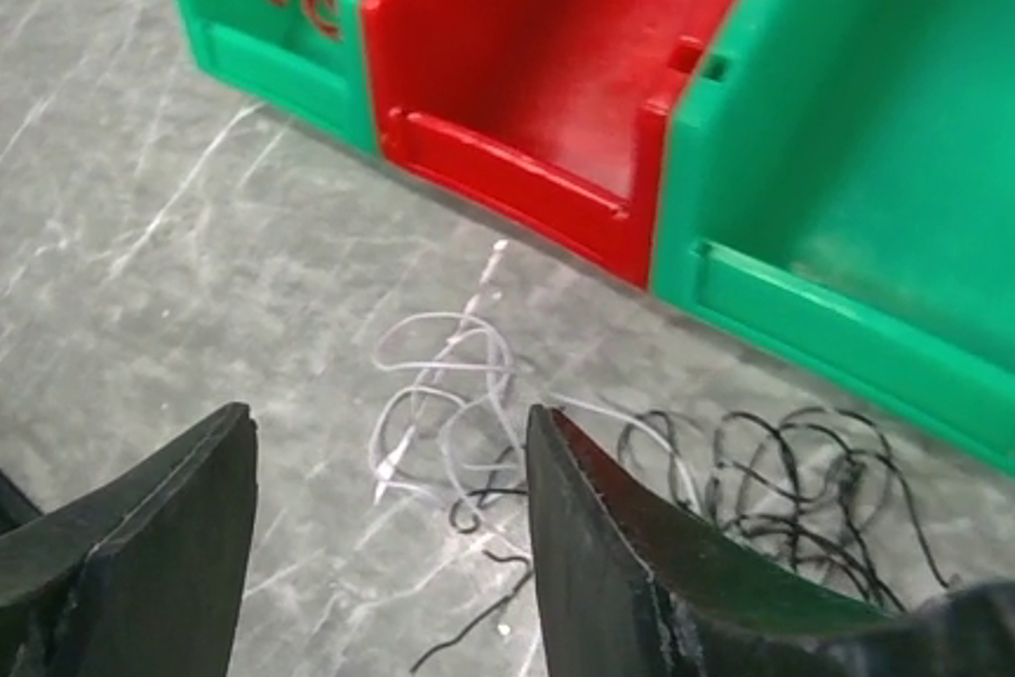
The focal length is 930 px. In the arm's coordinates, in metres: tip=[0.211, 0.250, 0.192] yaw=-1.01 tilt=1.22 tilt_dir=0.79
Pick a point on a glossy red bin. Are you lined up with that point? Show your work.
Glossy red bin: at (541, 22)
Where the gripper would land if it went straight down: (709, 502)
Offset right in the picture ≈ -0.048 m
Offset up in the picture ≈ 0.187 m
Picture right, in the arm's axes = (cos(yaw), sin(yaw)) = (cos(-1.01), sin(-1.01)) = (0.532, -0.847)
Picture up, in the arm's axes = (-sin(yaw), cos(yaw)) = (0.847, 0.532)
Move = offset right × picture right + offset up × picture up = -0.048 × (0.532, -0.847) + 0.187 × (0.847, 0.532) = (0.133, 0.140) m
Goal = tip + move = (0.211, 0.250) + (0.133, 0.140) = (0.344, 0.390) m
Distance to move = √(0.133² + 0.140²) = 0.193 m
Lined up (within 0.02 m)? 0.193 ≥ 0.02, so no
